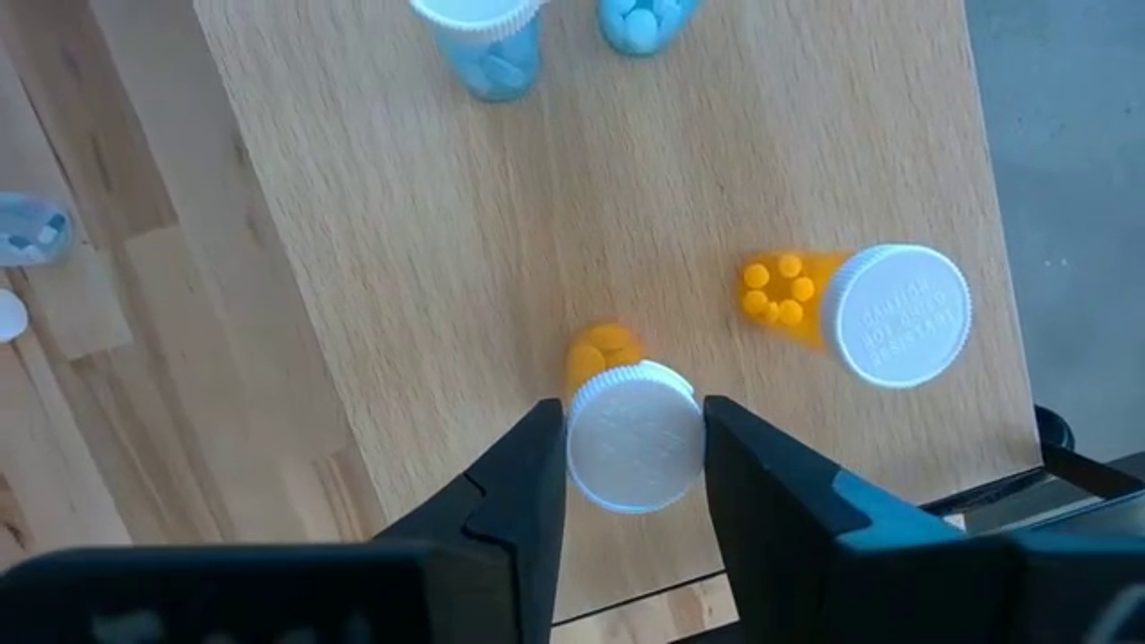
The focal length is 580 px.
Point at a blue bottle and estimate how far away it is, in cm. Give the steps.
Location: (641, 42)
Edges: (602, 27), (682, 27)
Size in the image = 682 - 602 = 80 px
Real size ≈ 2.0 cm
Depth = focal length * real size / size in the image = 580 * 2.0 / 80 = 14.5 cm
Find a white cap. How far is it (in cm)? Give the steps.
Location: (897, 297)
Edges: (822, 316), (970, 316)
Size in the image = 970 - 822 = 148 px
Real size ≈ 2.7 cm
Depth = focal length * real size / size in the image = 580 * 2.7 / 148 = 10.6 cm
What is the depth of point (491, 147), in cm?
15.4
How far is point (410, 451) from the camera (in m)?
0.164
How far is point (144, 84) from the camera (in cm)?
27.6
